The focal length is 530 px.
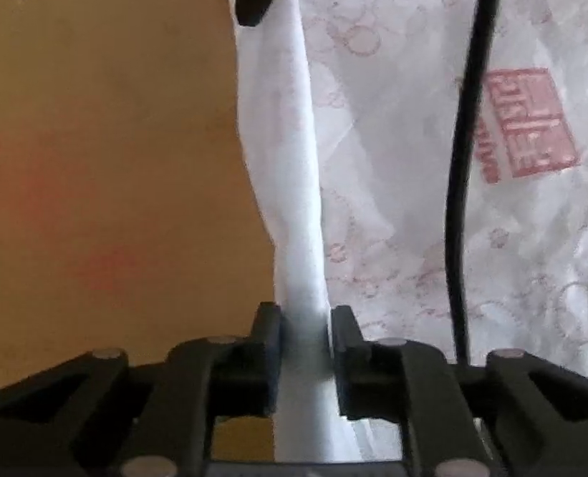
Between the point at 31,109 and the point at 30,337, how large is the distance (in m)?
0.102

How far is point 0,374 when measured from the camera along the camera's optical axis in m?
0.189

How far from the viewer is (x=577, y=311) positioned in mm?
211

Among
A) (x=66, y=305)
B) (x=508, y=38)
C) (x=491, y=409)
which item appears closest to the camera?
(x=491, y=409)

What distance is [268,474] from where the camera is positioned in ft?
0.208

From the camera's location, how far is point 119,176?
21.4cm

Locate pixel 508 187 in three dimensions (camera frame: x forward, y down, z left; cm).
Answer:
(21.9, -2.1, -9.4)

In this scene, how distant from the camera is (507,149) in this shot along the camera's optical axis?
0.223 m

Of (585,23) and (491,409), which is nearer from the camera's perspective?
(491,409)

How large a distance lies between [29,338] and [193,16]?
164 mm

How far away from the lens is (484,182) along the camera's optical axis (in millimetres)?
219

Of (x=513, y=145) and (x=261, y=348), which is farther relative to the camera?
(x=513, y=145)

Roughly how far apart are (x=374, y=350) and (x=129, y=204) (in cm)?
14.0

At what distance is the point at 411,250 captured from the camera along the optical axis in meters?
0.209

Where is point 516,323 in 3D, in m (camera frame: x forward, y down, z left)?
(0.207, 0.037, -0.093)

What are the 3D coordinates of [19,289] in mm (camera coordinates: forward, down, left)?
(199, 23, 113)

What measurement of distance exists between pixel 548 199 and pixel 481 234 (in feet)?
0.133

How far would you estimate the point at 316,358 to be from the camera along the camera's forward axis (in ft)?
0.458

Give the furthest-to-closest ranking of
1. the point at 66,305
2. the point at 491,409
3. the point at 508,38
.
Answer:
the point at 508,38
the point at 66,305
the point at 491,409

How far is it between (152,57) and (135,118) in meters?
0.032

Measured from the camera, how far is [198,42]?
0.763 ft

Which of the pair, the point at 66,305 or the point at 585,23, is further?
the point at 585,23

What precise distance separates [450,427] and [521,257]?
6.37 inches
